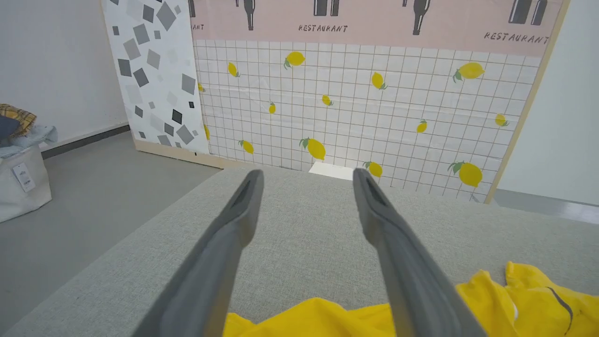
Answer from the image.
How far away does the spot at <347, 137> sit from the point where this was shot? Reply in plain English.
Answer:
The spot at <347, 137> appears at a camera distance of 91.0 centimetres.
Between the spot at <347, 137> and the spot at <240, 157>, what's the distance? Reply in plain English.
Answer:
The actual distance between the spot at <347, 137> and the spot at <240, 157> is close to 52.5 centimetres.
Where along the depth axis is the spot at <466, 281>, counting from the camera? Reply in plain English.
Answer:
The spot at <466, 281> sits 23.8 centimetres from the camera.
